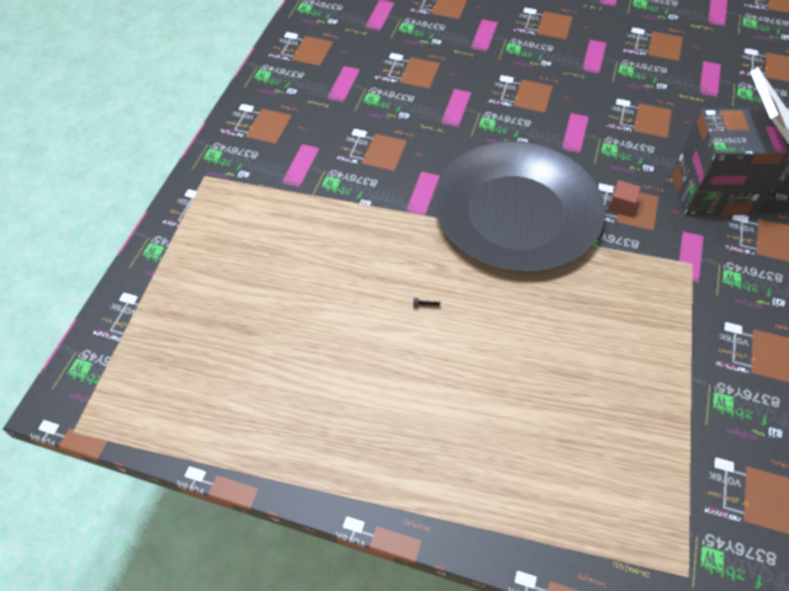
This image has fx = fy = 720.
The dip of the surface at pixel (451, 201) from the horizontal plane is 26°.
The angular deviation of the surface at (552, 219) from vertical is 90°.
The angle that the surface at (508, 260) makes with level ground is 26°.
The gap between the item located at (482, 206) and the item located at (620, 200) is 0.012 meters.
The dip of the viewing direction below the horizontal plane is 57°.
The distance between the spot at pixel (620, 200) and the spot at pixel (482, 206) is 0.186 meters.
